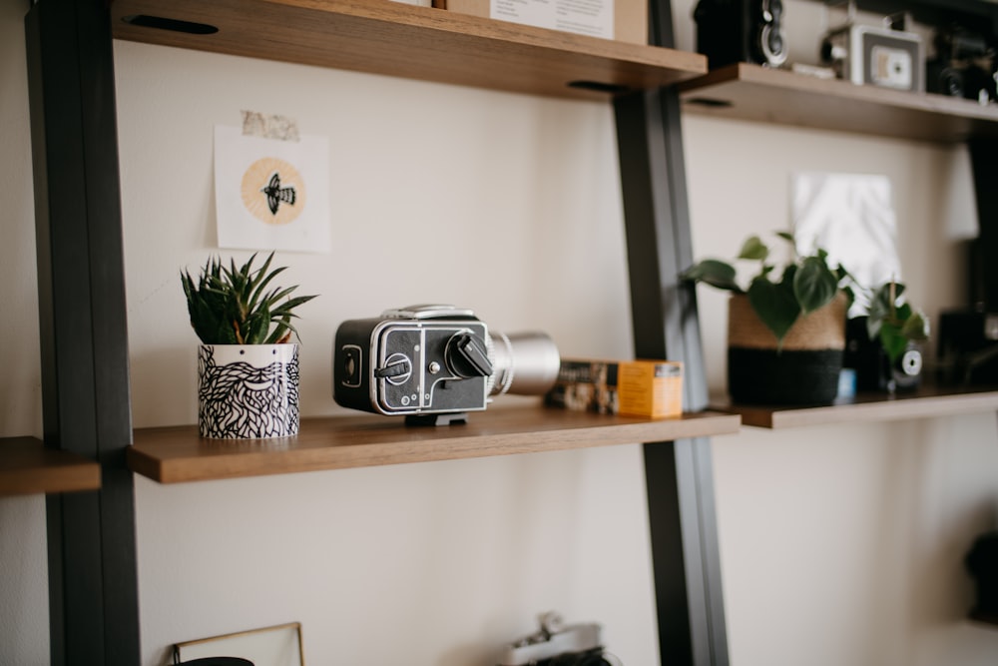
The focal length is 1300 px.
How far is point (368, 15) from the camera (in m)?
1.013
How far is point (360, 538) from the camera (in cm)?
120.8
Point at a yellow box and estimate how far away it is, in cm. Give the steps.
Pixel: (619, 387)
Edge pixels: (554, 385), (682, 389)
Span in the image = √((682 - 554)² + (389 - 385)²) = 128 px
True span ≈ 11.5 cm
Distance from the camera = focal length · true span / span in the image = 1300 · 11.5 / 128 = 116.8 cm
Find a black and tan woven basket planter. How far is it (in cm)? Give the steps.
Pixel: (786, 364)
Edge pixels: (728, 361), (843, 350)
Span in the image = √((843 - 728)² + (361 - 350)²) = 116 px
True span ≈ 11.3 cm
Distance from the camera = focal length · true span / span in the image = 1300 · 11.3 / 116 = 126.6 cm
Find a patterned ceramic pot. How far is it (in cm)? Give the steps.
Pixel: (248, 390)
Edge pixels: (198, 394), (297, 386)
Span in the image = √((297 - 198)² + (394 - 386)²) = 99 px
True span ≈ 7.7 cm
Distance from the camera = focal length · true span / span in the image = 1300 · 7.7 / 99 = 101.1 cm
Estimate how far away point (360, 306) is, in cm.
120.1
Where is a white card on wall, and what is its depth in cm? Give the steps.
Pixel: (848, 224)
Edge pixels: (804, 173), (899, 281)
Span in the image = √((899 - 804)² + (281 - 173)²) = 144 px
True span ≈ 16.9 cm
Distance from the camera = focal length · true span / span in the image = 1300 · 16.9 / 144 = 152.6 cm
